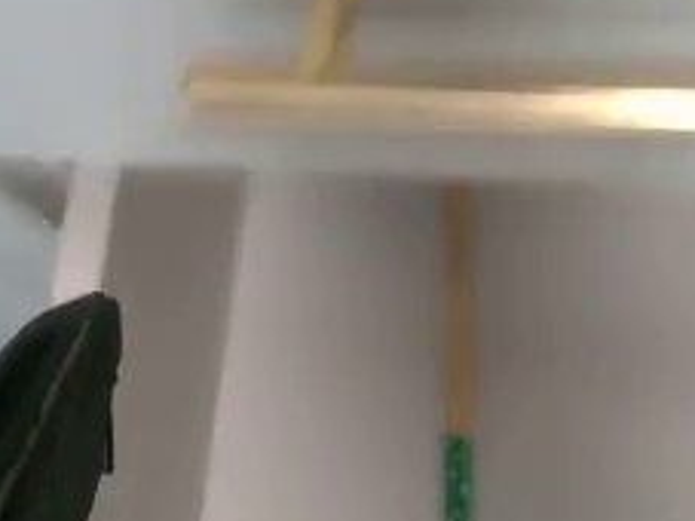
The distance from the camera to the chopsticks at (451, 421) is 44cm.
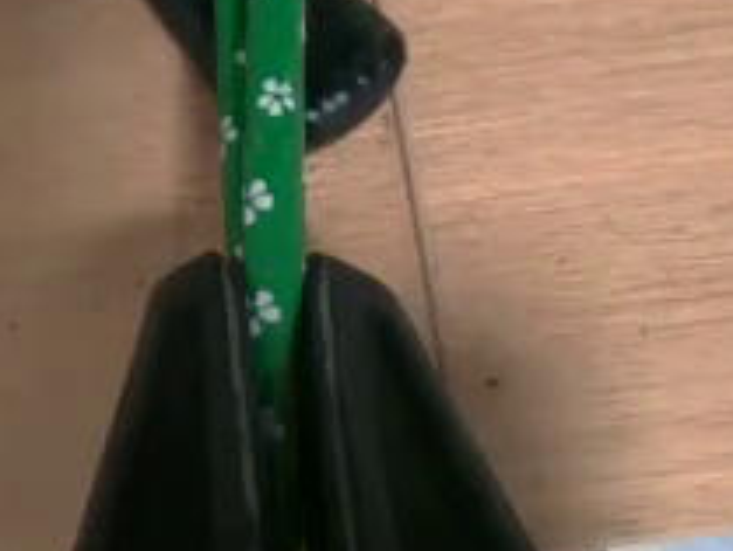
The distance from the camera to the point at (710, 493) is 15cm.
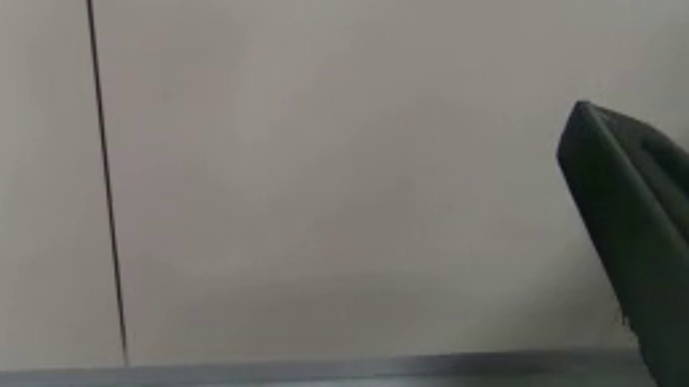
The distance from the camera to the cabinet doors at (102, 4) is 44cm.
